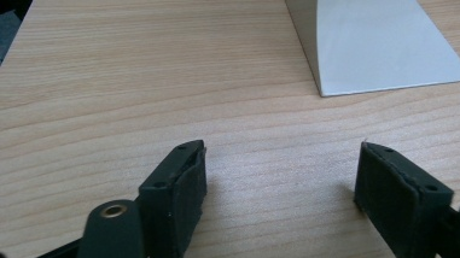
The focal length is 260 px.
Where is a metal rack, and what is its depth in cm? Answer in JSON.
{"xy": [374, 45], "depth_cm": 15.1}
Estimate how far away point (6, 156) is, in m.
0.114
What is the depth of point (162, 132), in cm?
12.1
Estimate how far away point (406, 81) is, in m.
0.137
